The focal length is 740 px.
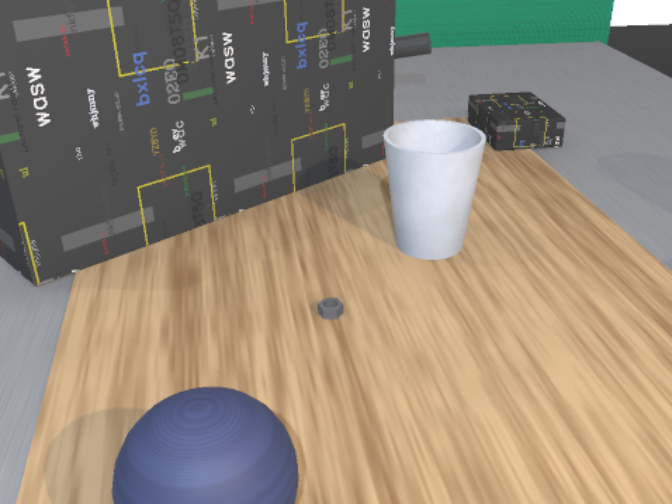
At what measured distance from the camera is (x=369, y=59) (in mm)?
587

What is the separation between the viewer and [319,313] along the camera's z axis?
1.403ft

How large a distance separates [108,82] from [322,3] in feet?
0.567

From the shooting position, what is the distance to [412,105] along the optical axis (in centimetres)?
78.5

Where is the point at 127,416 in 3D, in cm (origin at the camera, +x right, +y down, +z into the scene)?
(-9.9, 7.8, 35.6)

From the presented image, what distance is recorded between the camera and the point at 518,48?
3.311ft

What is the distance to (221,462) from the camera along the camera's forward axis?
0.245m

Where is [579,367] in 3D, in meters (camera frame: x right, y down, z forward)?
(0.128, 0.061, 0.380)

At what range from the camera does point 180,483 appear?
0.242m

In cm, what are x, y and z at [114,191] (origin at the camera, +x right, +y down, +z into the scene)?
(-14.0, -3.8, 47.6)

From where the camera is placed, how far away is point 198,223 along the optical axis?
53.0 centimetres

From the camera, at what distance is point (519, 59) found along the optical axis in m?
0.955

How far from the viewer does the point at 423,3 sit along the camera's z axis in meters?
0.986

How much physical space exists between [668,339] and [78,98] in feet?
1.196
